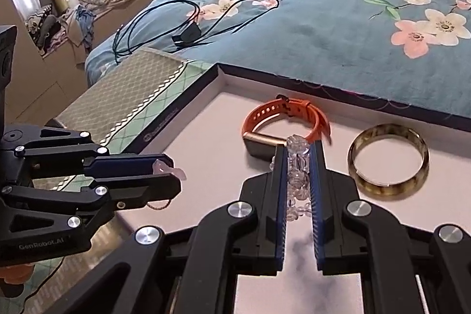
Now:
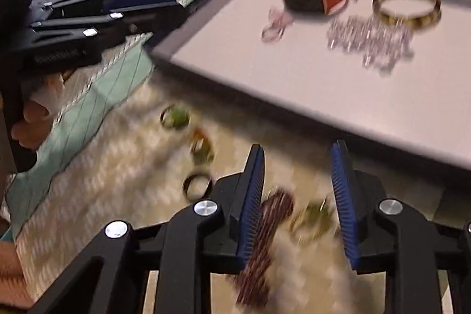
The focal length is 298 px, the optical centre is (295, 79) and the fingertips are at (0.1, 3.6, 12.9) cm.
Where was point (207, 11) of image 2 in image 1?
[164, 138]
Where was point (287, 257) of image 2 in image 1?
out of view
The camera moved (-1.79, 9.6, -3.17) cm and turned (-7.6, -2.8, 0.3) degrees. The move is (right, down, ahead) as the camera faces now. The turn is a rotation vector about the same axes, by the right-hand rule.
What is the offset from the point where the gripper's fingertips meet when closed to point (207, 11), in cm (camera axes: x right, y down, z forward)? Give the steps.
Match in image 1: (164, 138)
Lens distortion: too large to triangulate
Estimated depth: about 31.3 cm
Right of the camera: about -9.8 cm
Down from the camera: about -7.5 cm
Offset = (right, down, depth) - fingertips = (-9.8, -7.5, 31.3) - (0.1, 3.6, 12.9) = (-9.9, -11.1, 18.4) cm
Is that point where the fingertips would close? no
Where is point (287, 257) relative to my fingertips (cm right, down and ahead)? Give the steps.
Match in image 1: out of view, so can't triangulate
Estimated depth: about 13.3 cm
Right of the camera: about -0.4 cm
Down from the camera: about 9.1 cm
Offset = (right, down, depth) - fingertips = (-0.4, 9.1, 13.3) - (0.1, 3.6, 12.9) = (-0.5, 5.5, 0.4) cm
Is that point where the fingertips would close? no
